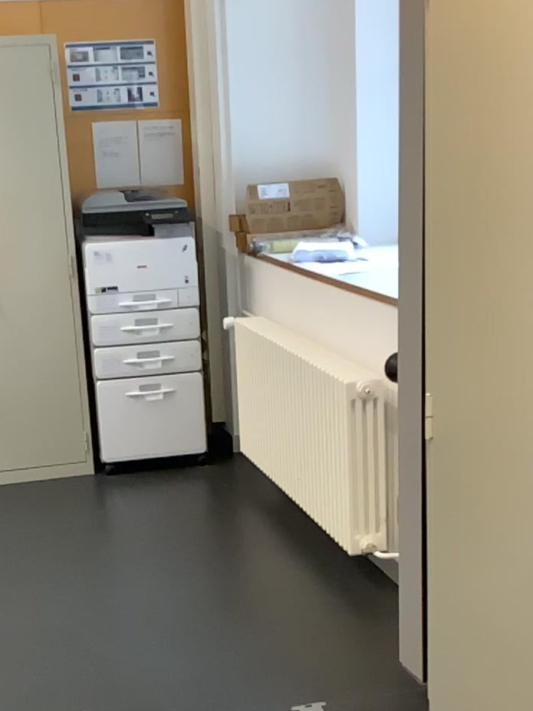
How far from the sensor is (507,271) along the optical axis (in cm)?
202

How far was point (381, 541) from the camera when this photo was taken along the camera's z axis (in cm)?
358

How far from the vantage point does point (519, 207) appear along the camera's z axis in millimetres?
1959

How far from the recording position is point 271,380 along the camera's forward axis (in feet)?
15.5

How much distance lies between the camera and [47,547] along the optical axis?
4.59 metres

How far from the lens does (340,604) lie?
3.95m

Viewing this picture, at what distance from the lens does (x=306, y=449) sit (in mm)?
4429

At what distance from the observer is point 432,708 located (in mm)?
2423

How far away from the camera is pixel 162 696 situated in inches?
131
